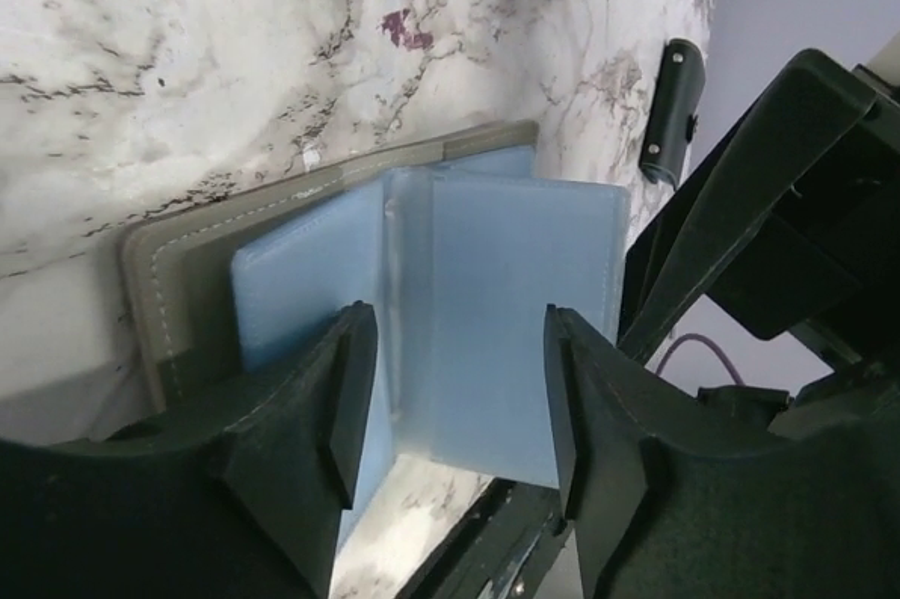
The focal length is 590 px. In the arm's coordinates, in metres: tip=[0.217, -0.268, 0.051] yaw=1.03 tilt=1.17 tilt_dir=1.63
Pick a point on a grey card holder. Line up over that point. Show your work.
Grey card holder: at (175, 257)
Going straight down, the gripper lands at: (365, 299)
Gap right in the image: about -0.052 m
Gap up in the image: about 0.028 m
Image right, in the arm's axes = (cos(yaw), sin(yaw)) = (cos(1.03), sin(1.03)) = (0.515, 0.857)
Image up, in the arm's axes = (-sin(yaw), cos(yaw)) = (-0.857, 0.515)
Move = gap right * image right + gap up * image up = -0.052 * (0.515, 0.857) + 0.028 * (-0.857, 0.515) = (-0.051, -0.030) m
New position = tip + move = (0.217, -0.268) + (-0.051, -0.030) = (0.166, -0.298) m
Distance to move = sqrt((-0.051)^2 + (-0.030)^2) = 0.059 m
Lined up already (within 0.02 m)? 0.059 >= 0.02, so no
